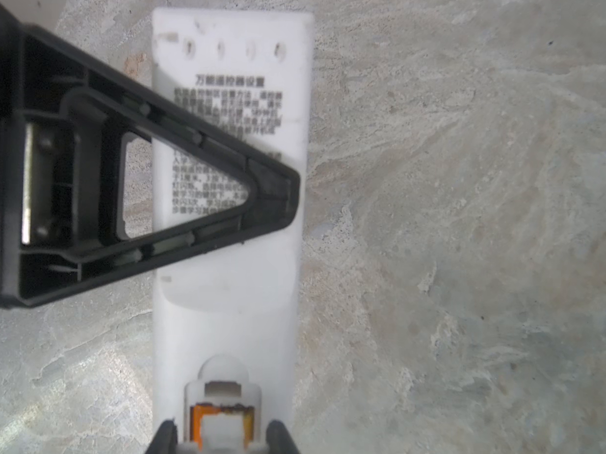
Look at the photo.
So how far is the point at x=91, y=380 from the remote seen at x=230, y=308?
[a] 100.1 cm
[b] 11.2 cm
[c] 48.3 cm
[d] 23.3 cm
d
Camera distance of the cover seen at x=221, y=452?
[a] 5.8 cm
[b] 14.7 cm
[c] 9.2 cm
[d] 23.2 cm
c
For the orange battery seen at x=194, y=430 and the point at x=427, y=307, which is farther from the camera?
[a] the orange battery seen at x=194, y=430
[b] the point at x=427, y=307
b
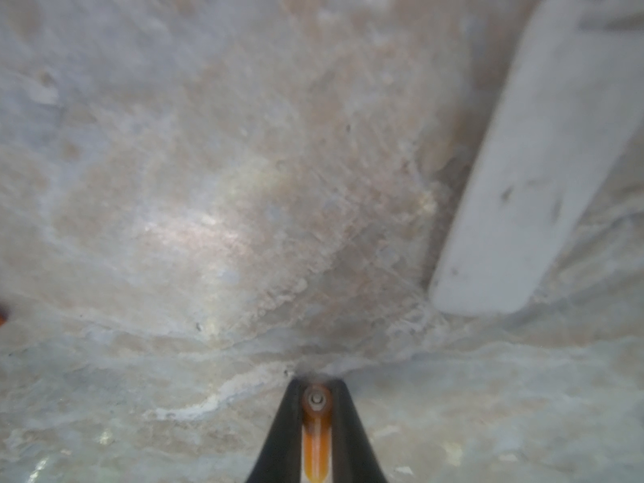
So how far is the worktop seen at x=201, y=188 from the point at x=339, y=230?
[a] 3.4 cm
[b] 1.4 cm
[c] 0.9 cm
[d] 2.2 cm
a
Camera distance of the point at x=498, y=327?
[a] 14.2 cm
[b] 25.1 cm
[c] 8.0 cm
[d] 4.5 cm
c
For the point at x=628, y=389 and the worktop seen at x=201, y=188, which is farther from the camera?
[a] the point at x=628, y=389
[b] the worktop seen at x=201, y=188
a
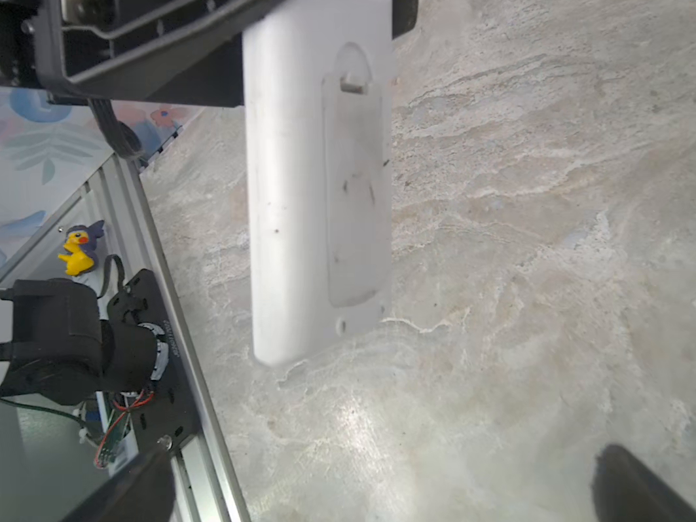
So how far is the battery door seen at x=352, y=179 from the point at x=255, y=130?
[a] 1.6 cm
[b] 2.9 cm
b
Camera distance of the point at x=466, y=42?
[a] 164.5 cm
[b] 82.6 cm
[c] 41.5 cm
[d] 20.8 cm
c
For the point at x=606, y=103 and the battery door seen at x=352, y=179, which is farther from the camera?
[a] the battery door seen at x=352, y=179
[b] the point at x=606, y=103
b
